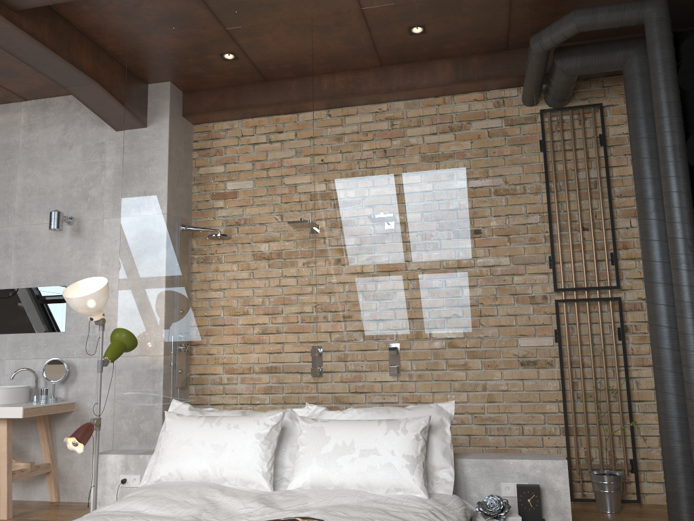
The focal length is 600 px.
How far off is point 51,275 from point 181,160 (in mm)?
1757

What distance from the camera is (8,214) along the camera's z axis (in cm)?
519

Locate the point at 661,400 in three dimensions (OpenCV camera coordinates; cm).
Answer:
(191, 85, 366)

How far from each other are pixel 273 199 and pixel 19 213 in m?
2.61

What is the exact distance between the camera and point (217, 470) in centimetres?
312

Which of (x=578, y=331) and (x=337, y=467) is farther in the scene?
(x=578, y=331)

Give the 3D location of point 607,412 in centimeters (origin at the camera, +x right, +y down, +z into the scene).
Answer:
(183, 107, 422)

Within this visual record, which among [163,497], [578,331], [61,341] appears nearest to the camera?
[163,497]

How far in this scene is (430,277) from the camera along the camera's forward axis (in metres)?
3.67

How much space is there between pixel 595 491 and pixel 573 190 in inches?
83.5

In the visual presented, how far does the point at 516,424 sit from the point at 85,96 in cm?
383

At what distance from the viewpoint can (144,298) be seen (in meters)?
4.08

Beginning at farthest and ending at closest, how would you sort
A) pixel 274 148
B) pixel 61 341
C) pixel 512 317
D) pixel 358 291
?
pixel 61 341 → pixel 274 148 → pixel 358 291 → pixel 512 317

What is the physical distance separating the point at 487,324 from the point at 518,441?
681 mm

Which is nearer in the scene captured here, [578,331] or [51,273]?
[578,331]

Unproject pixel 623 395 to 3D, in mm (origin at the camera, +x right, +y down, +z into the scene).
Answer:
(1939, 944, 4219)

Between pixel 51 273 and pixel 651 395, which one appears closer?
pixel 651 395

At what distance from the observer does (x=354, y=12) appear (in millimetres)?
4041

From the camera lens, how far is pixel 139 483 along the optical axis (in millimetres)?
3659

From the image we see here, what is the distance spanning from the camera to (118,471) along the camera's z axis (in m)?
3.71

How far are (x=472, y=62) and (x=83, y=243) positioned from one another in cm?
339

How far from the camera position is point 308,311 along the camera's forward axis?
3807 millimetres

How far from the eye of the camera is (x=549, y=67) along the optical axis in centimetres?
455
